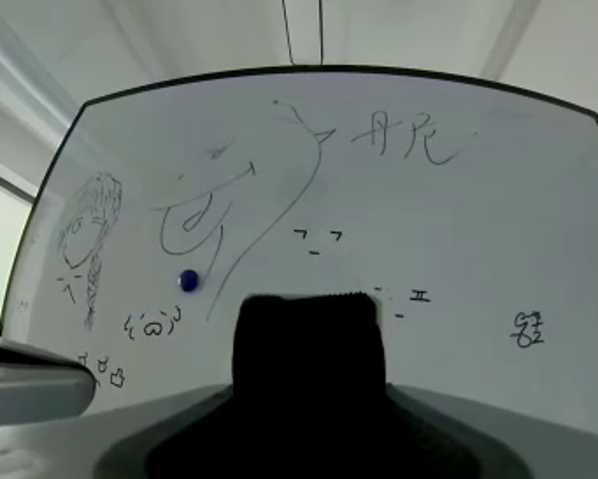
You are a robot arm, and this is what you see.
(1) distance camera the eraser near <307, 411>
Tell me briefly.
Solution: Depth: 8.1 centimetres.
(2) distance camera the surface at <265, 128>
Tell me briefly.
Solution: Depth: 41.0 centimetres.
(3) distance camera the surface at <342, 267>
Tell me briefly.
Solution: Depth: 31.4 centimetres.
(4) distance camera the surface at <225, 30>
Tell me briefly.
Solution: Depth: 179.0 centimetres.
